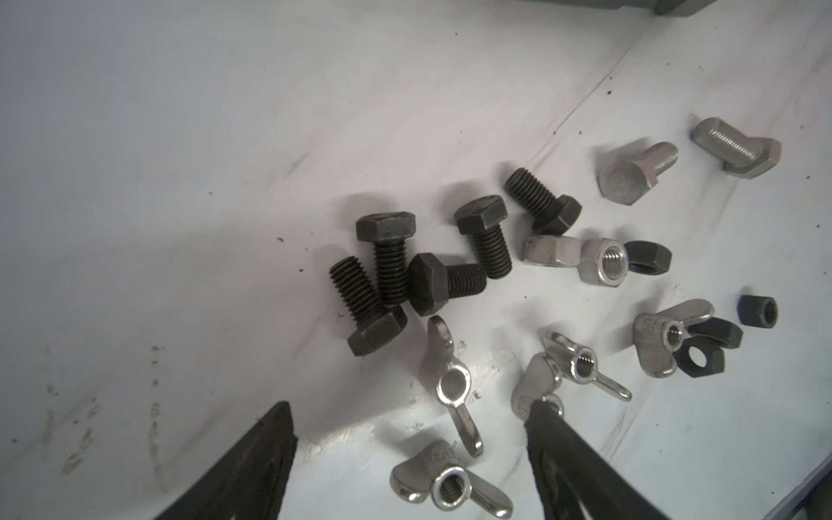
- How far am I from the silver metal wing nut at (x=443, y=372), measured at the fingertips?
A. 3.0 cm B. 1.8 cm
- A.
